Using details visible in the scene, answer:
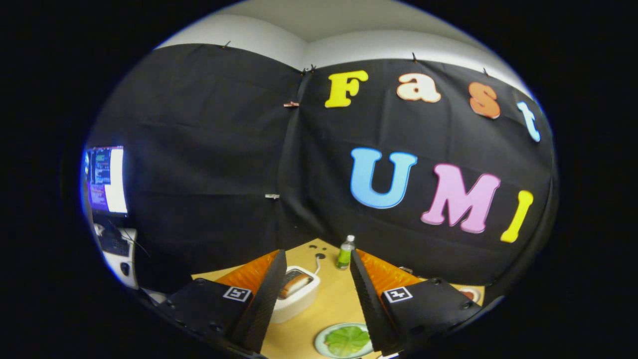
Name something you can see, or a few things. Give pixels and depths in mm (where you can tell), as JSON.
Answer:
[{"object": "pale plate", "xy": [319, 344]}, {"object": "counter", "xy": [329, 294], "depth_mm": 495}]

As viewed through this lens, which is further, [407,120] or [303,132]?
[303,132]

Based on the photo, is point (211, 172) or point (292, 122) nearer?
point (211, 172)

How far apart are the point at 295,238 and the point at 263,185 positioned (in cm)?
48.4

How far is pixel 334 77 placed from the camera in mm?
911

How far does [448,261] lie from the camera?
533 mm

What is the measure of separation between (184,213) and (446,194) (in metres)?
1.28

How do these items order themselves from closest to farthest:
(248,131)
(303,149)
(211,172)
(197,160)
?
(197,160) → (211,172) → (248,131) → (303,149)

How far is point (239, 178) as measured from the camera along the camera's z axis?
85.9 cm

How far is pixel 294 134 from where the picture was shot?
1.08 metres

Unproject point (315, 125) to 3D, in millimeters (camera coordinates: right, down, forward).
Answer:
(-49, -454, 1010)

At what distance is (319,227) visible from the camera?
3.281ft

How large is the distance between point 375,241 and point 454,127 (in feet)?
2.54

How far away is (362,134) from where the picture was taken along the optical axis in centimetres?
81.9

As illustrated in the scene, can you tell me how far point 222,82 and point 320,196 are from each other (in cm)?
105.2

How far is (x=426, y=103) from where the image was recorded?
0.59m

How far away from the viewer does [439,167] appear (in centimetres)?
59.2

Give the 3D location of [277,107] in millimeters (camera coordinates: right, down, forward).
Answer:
(-317, -629, 989)
